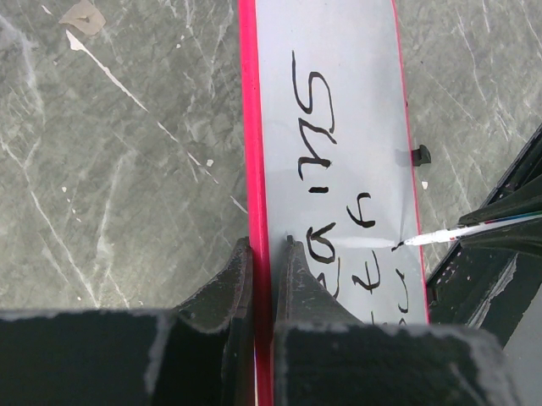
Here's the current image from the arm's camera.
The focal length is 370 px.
Please tell me the depth of the spot at (52, 137) as seen from the camera. Answer in a sentence.
Answer:
It's 32.7 centimeters away.
distance the spot at (61, 157) and the spot at (52, 137)
Tell me briefly.
Answer:
About 1.9 centimeters.
Depth of the spot at (196, 202) from the viewer? Answer in a sentence.
Answer:
It's 35.0 centimeters away.
